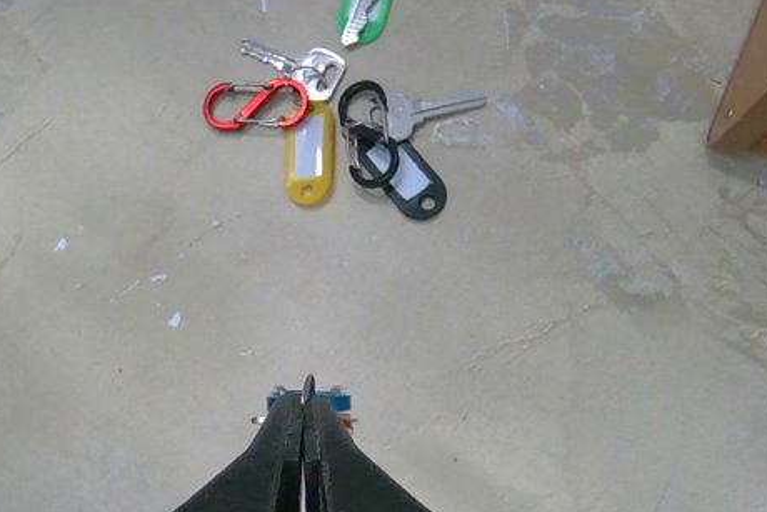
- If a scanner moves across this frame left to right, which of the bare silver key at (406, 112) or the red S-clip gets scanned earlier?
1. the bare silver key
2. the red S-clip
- 2
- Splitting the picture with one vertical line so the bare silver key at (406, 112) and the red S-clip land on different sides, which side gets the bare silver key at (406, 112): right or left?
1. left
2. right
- 2
